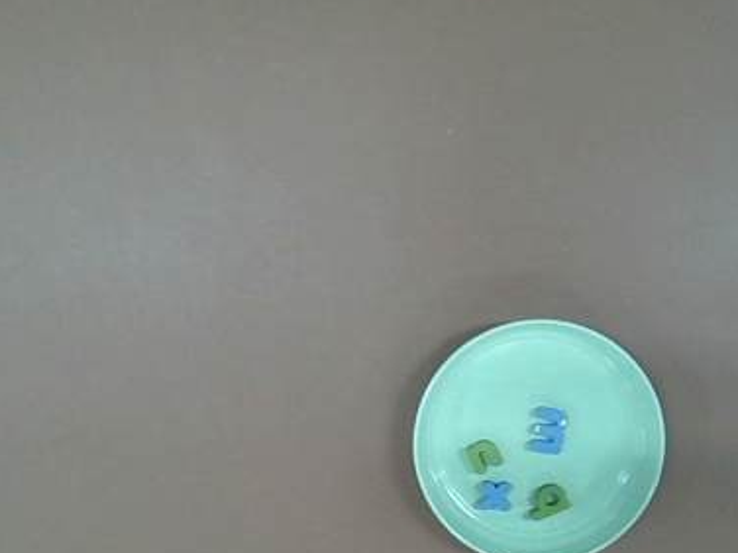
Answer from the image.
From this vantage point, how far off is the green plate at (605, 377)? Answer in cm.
Depth: 61.2 cm.
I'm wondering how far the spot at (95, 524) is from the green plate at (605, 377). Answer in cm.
Close to 44.3 cm.
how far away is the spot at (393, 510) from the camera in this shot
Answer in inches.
The spot at (393, 510) sits about 24.5 in away.
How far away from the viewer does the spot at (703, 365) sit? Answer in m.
Looks like 0.619 m.
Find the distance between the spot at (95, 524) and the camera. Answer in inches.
Roughly 24.6 in.
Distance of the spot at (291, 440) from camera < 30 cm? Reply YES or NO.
NO
